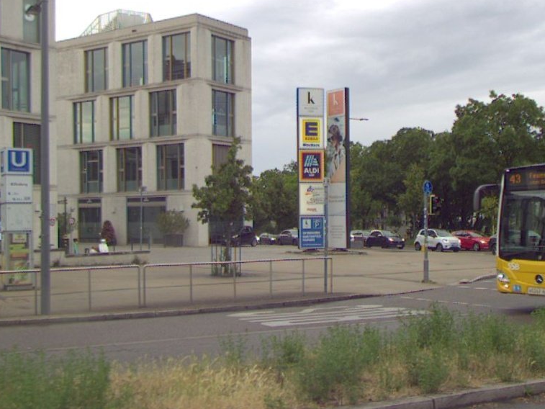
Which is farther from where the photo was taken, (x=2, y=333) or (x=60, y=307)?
(x=60, y=307)

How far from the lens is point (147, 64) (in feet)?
179

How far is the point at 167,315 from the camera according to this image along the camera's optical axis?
1347 cm

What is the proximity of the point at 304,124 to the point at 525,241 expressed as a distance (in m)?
28.6

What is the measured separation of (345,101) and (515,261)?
28.8m

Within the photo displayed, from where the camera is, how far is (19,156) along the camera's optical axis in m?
19.6

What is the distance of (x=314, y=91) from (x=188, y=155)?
12.9m

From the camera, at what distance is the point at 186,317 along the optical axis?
13.3m

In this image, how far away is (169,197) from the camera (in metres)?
53.1

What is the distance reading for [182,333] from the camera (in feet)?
36.7

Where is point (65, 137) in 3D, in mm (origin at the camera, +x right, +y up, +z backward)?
(-17280, 5345, -59231)

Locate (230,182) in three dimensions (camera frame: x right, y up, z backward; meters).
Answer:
(-1.49, 0.74, -25.16)

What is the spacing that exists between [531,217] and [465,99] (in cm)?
5323

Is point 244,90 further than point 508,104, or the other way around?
point 508,104

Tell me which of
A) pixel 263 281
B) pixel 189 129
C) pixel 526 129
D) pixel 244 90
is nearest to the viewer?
pixel 263 281

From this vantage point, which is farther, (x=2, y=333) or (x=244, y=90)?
(x=244, y=90)

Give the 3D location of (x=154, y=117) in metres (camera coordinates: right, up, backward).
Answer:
(-9.05, 6.42, -54.33)

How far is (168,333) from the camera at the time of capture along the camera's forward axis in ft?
36.6

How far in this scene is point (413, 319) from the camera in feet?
27.8

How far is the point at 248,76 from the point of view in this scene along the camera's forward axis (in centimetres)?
5690

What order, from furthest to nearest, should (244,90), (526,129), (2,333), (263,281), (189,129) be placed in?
1. (526,129)
2. (244,90)
3. (189,129)
4. (263,281)
5. (2,333)

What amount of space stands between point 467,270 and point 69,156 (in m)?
41.5

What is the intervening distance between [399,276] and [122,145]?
38.0 m
